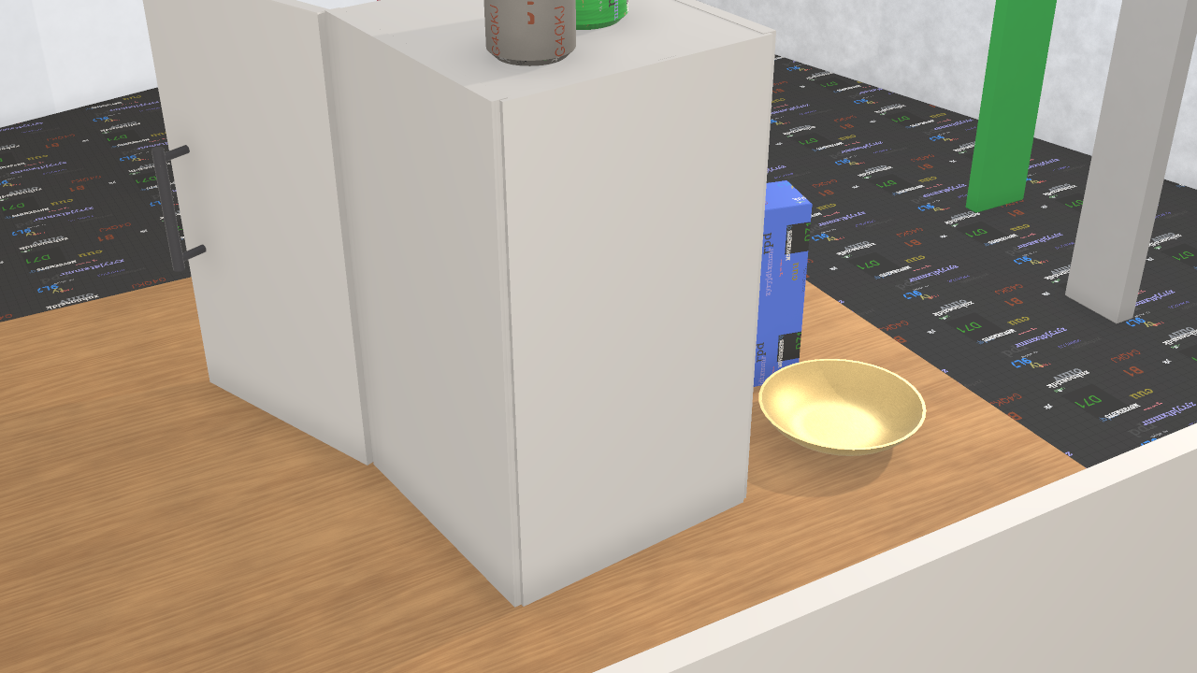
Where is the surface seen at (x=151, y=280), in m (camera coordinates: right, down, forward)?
(-1.087, -0.135, 3.313)

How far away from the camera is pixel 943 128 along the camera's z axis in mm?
4139

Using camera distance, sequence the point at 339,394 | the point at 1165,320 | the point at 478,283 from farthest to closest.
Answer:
the point at 1165,320 > the point at 339,394 > the point at 478,283

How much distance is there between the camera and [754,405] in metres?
1.361

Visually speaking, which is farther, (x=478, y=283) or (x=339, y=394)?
(x=339, y=394)

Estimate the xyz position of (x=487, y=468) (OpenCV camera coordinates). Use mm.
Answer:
(-87, 104, 1067)

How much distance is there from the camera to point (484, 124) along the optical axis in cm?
90.2

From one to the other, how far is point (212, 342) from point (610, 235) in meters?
0.545

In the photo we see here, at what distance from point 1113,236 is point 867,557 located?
214.8 centimetres

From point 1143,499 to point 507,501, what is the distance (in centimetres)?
45.8

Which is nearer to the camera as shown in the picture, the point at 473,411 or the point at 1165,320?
the point at 473,411

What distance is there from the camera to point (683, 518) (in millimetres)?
1183

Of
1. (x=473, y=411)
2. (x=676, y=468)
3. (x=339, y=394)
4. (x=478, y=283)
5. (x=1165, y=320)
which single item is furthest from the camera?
(x=1165, y=320)

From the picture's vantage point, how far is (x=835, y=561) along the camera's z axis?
1.154m

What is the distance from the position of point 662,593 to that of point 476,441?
0.667ft

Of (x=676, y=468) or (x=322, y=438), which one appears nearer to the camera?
(x=676, y=468)

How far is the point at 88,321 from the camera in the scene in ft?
4.959

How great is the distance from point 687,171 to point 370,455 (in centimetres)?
44.6

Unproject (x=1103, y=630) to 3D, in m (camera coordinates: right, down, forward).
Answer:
(0.347, 0.202, 0.934)

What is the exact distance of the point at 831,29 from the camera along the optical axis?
4.507 m

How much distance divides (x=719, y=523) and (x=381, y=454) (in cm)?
31.7

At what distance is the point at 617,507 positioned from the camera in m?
1.125

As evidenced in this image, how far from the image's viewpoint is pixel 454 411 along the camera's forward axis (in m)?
1.087
